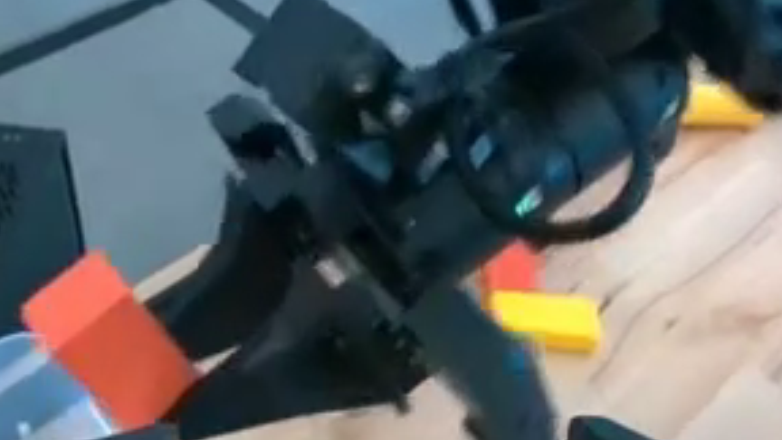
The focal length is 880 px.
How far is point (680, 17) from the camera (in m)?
0.272
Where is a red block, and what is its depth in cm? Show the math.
Location: (107, 340)
Edge pixels: (75, 375), (150, 312)
Size in pixels = √((150 - 75)² + (375 - 312)²) = 98 px
True size ≈ 3.1 cm
Depth = focal length · true size / size in pixels = 880 · 3.1 / 98 = 27.8 cm
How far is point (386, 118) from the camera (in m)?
0.248
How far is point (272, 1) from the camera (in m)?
2.279
